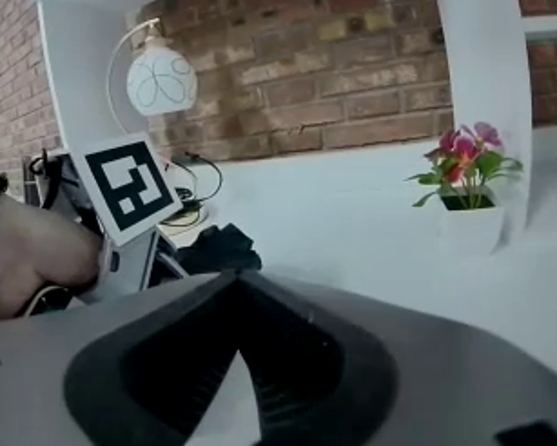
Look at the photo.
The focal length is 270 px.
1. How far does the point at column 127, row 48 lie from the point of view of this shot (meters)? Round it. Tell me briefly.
About 0.53 metres.
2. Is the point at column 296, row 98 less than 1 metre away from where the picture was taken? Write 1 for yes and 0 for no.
1
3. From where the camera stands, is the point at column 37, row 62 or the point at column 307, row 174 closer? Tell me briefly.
The point at column 307, row 174 is closer.
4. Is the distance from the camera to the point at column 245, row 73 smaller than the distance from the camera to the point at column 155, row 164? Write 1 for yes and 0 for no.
0
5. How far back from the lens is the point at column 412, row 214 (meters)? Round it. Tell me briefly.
It's roughly 0.56 metres from the lens.
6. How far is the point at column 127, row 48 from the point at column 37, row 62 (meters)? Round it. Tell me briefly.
I'd say 0.62 metres.
